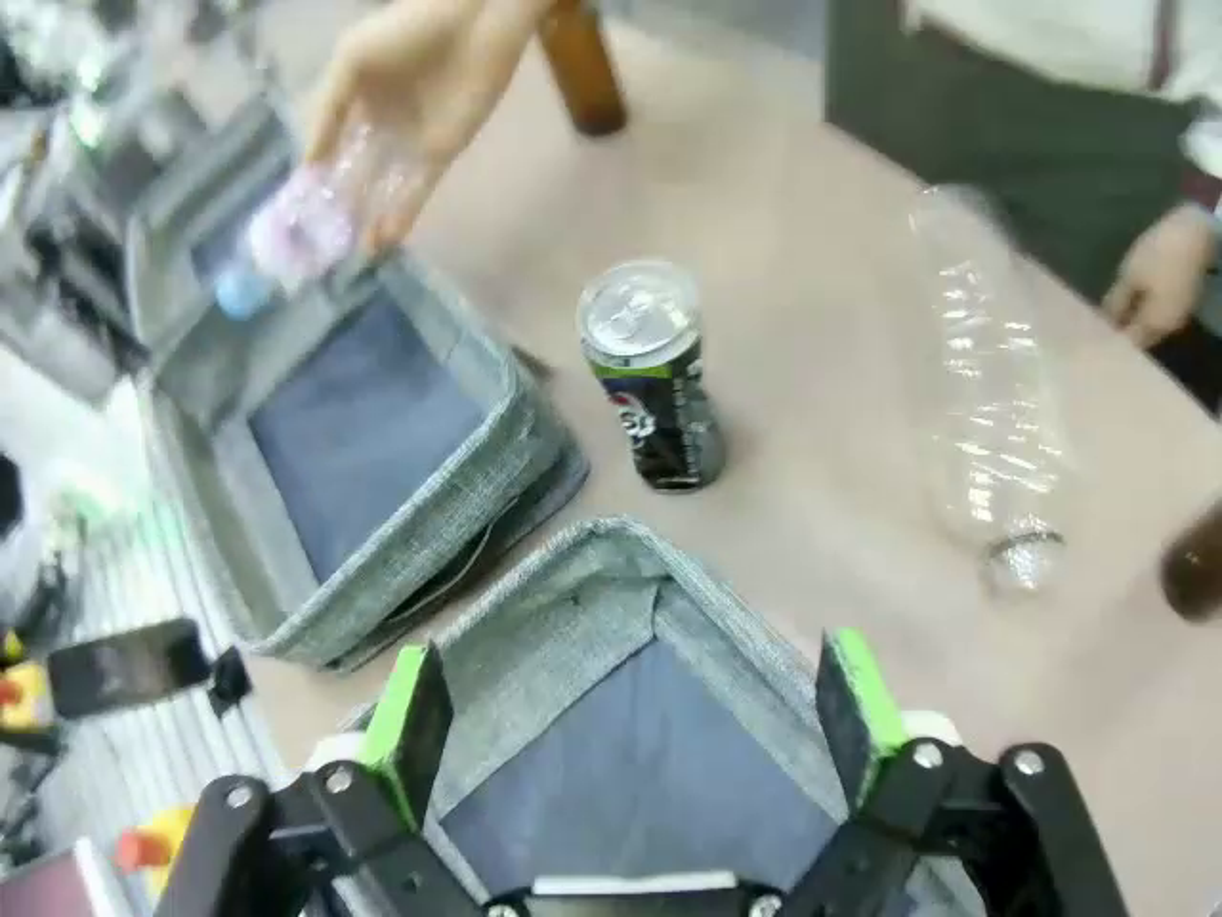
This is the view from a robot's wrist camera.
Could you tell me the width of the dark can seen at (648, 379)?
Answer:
47 mm
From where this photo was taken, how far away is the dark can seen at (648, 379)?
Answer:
305 mm
